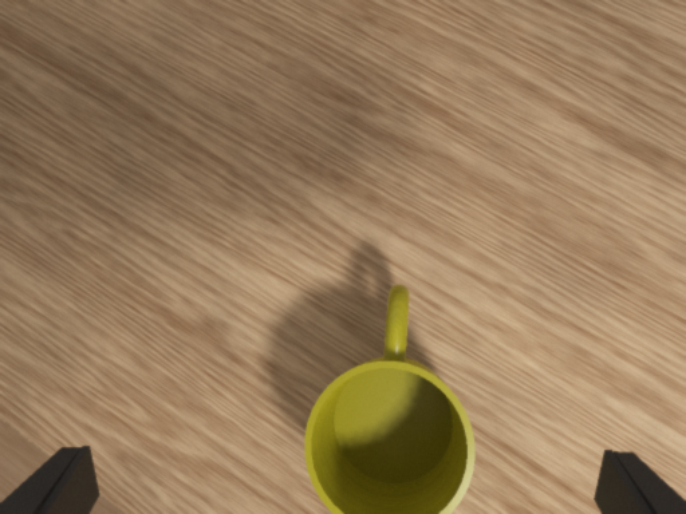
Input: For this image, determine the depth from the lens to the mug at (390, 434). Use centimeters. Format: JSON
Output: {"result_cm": 30.5}
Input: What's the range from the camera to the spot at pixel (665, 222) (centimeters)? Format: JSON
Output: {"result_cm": 31.0}
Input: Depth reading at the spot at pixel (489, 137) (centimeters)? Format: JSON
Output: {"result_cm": 32.8}
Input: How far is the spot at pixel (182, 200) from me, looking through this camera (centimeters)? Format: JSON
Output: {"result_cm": 34.4}
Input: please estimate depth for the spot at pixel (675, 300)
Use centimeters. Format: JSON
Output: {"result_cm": 30.3}
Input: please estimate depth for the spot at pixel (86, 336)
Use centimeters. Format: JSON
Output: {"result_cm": 33.8}
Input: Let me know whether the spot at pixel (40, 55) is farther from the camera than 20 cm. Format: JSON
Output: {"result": true}
